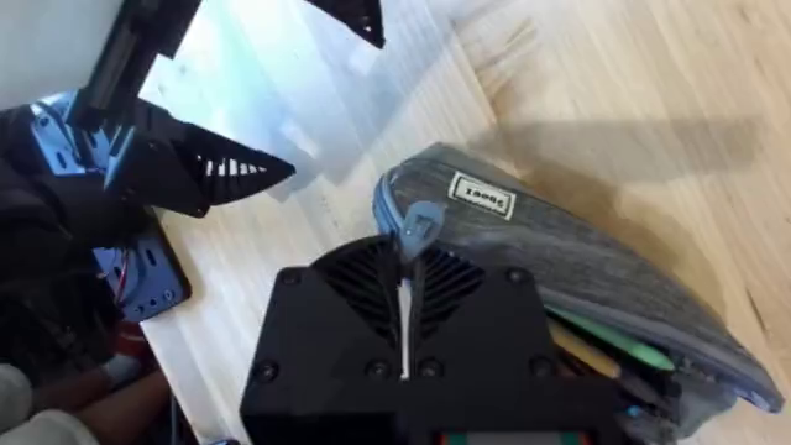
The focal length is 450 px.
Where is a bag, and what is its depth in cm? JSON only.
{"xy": [597, 282], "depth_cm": 22.4}
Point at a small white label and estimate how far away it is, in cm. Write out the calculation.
Pixel: (471, 190)
Opposite edges: (452, 183), (513, 207)
Size in pixels = √((513 − 452)² + (207 − 183)²) = 66 px
Real size ≈ 3.5 cm
Depth = focal length × real size / size in pixels = 450 × 3.5 / 66 = 23.9 cm
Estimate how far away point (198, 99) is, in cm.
36.1
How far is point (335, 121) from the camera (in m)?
0.333
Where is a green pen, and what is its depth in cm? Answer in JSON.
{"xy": [640, 351], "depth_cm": 23.0}
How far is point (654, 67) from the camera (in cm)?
27.5
